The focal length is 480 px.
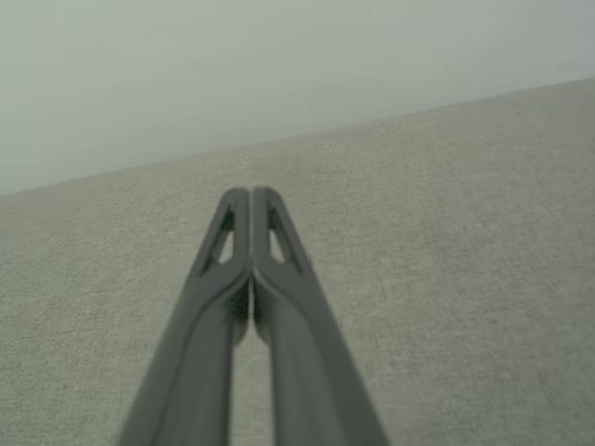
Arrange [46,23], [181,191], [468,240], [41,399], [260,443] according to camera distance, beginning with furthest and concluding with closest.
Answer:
[46,23] → [181,191] → [468,240] → [41,399] → [260,443]

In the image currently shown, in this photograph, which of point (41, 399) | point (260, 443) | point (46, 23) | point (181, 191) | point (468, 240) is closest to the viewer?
point (260, 443)

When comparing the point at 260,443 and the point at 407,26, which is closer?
the point at 260,443

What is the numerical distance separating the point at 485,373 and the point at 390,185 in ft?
0.519

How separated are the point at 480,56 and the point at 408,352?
0.493 meters

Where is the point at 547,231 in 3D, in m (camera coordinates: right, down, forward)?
(0.137, 0.004, 0.278)

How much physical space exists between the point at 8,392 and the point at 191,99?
0.461 meters

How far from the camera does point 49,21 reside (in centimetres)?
56.5

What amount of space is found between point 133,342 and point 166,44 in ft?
1.462

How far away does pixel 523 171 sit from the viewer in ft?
1.085

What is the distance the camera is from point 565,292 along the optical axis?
245mm

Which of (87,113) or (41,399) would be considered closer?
(41,399)

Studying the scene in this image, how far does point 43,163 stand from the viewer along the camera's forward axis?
0.690 metres

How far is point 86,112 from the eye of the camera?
639 mm

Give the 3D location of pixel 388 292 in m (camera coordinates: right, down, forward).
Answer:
(0.047, 0.036, 0.261)

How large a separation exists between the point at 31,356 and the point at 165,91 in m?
0.438

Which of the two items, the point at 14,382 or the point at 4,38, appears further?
the point at 4,38

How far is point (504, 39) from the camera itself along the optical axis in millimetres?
592

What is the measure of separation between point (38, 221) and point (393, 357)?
337mm

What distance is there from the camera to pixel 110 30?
1.882 feet

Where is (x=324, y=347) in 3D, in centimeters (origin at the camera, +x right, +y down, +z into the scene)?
(0.4, 1.8, 7.1)

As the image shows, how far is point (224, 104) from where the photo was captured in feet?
2.080

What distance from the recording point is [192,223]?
0.351m
